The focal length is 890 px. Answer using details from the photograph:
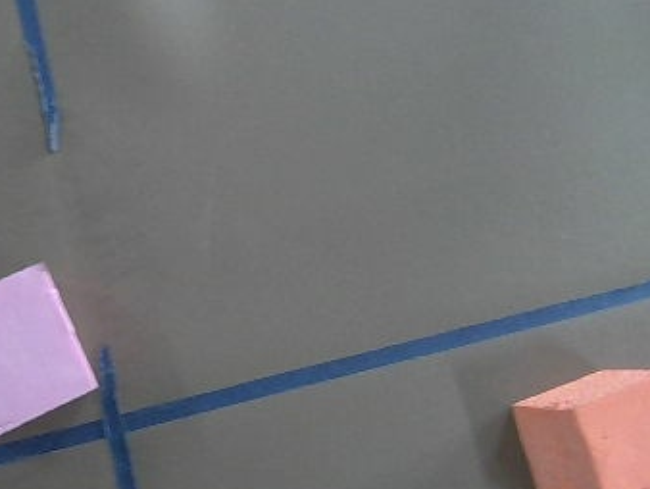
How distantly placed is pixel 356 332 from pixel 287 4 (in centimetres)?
17.8

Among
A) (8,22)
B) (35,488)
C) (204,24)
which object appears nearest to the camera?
(35,488)

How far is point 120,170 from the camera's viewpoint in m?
0.445

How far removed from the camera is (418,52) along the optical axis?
50.3 cm

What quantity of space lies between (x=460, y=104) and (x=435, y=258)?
0.087 m

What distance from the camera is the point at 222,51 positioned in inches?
18.46

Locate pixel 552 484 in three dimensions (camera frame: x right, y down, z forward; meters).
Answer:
(0.118, 0.125, 0.475)

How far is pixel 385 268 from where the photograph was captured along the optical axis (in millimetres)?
480

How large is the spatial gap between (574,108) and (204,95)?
0.694ft

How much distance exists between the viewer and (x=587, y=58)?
0.535 m

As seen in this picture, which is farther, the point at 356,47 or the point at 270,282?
the point at 356,47

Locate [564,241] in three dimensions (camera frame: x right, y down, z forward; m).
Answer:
(0.132, -0.001, 0.515)

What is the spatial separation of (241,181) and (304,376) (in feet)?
0.347

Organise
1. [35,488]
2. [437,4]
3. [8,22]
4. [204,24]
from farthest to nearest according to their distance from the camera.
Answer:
[437,4]
[204,24]
[8,22]
[35,488]

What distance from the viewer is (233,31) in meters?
0.472

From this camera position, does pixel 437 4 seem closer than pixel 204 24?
No

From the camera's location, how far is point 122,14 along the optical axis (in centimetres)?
45.4

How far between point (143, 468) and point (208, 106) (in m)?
0.187

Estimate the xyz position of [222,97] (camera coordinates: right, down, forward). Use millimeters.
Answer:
(-54, -77, 466)

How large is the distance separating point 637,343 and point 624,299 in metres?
0.026

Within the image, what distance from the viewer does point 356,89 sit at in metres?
0.490

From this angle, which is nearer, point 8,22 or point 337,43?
point 8,22

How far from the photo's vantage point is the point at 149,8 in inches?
18.06
